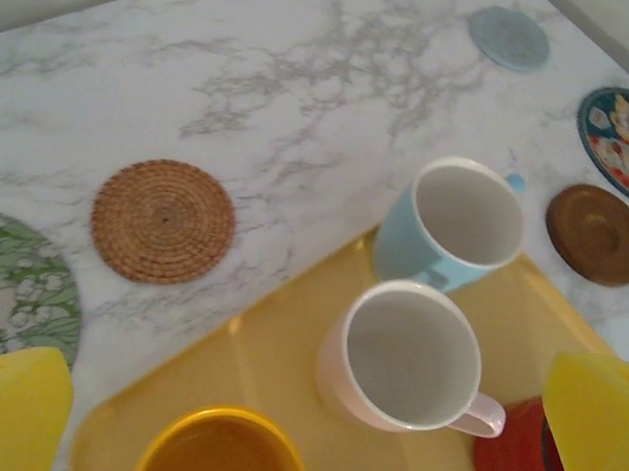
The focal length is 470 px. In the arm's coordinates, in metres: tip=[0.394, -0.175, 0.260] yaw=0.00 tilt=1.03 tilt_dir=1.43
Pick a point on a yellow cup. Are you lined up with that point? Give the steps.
Yellow cup: at (222, 463)
Where the gripper would land if lowered straight down: (218, 447)
Error right in the picture ≈ 0.003 m
Error up in the picture ≈ -0.008 m
Picture right, in the arm's axes = (cos(yaw), sin(yaw)) = (cos(0.00), sin(0.00)) = (1.000, 0.000)
Picture up, in the arm's axes = (-sin(yaw), cos(yaw)) = (0.000, 1.000)
Move = error right · picture right + error up · picture up = 0.003 · (1.000, 0.000) + (-0.008) · (0.000, 1.000) = (0.003, -0.008) m
Target = tip + move = (0.394, -0.175) + (0.003, -0.008) = (0.397, -0.183) m
Length of the move = √(0.003² + (-0.008)²) = 0.009 m
Lined up (within 0.02 m)? 0.009 < 0.02, so yes
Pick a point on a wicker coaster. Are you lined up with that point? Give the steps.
Wicker coaster: at (163, 215)
Where the gripper would land if lowered straight down: (218, 447)
Error right in the picture ≈ -0.059 m
Error up in the picture ≈ 0.162 m
Picture right, in the arm's axes = (cos(yaw), sin(yaw)) = (cos(0.00), sin(0.00)) = (1.000, 0.000)
Picture up, in the arm's axes = (-sin(yaw), cos(yaw)) = (0.000, 1.000)
Move = error right · picture right + error up · picture up = -0.059 · (1.000, 0.000) + 0.162 · (0.000, 1.000) = (-0.059, 0.162) m
Target = tip + move = (0.394, -0.175) + (-0.059, 0.162) = (0.335, -0.013) m
Length of the move = √((-0.059)² + 0.162²) = 0.172 m
Lined up (within 0.02 m)? 0.172 ≥ 0.02, so no
